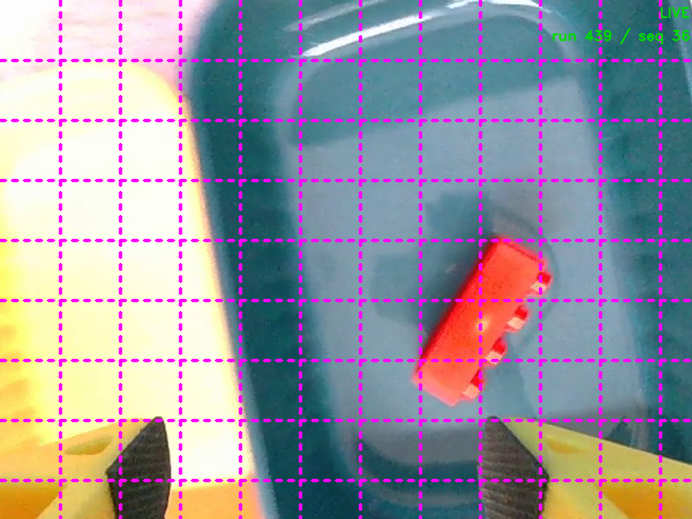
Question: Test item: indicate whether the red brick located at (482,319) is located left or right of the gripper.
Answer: right

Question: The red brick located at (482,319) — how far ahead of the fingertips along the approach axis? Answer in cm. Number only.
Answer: 11

